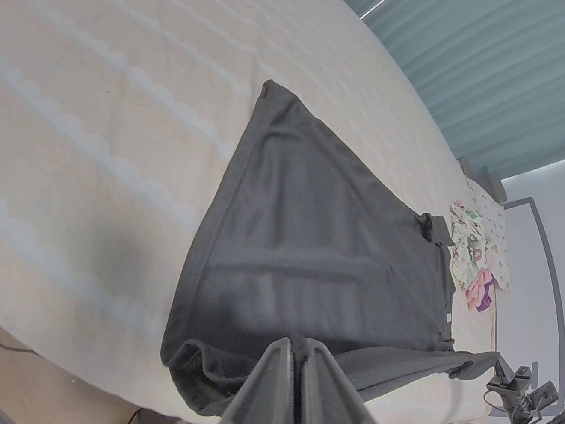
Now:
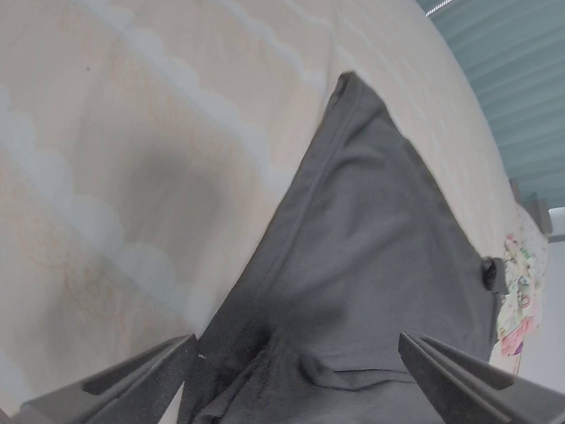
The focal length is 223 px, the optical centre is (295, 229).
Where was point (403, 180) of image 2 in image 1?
[318, 148]
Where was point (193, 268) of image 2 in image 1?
[179, 195]
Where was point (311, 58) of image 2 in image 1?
[242, 75]
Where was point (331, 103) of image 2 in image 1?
[257, 103]
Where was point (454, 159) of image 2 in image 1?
[376, 136]
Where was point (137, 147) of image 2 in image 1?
[144, 134]
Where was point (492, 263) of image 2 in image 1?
[427, 217]
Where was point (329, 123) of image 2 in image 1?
[255, 115]
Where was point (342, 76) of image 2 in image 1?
[264, 84]
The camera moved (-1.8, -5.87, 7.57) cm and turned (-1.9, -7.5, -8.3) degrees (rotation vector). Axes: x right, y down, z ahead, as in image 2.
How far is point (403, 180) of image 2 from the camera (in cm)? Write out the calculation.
Match in image 1: (318, 148)
Lens distortion: too large to triangulate
Depth by eye ≈ 18.5 cm
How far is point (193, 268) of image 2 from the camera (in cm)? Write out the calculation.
Match in image 1: (179, 195)
Lens distortion: too large to triangulate
Depth by eye ≈ 8.9 cm
